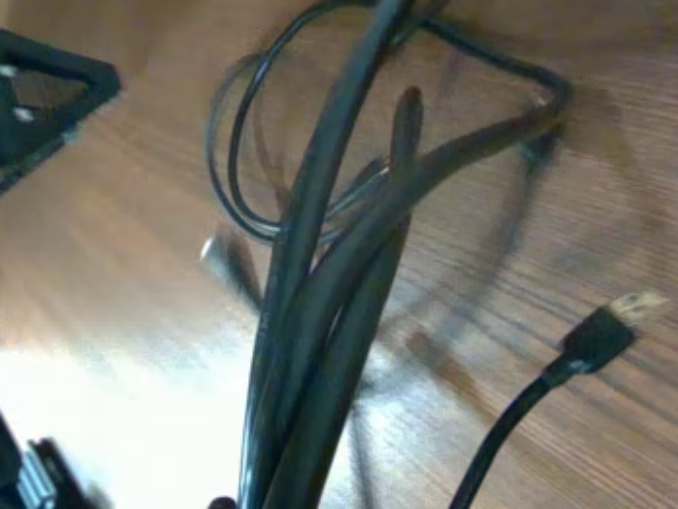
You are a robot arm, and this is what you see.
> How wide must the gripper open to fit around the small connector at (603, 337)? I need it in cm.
Approximately 1.6 centimetres.
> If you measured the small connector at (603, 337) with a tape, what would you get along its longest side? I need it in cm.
Best guess, 4.9 centimetres.
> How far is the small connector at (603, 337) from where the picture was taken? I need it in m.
Approximately 0.228 metres.
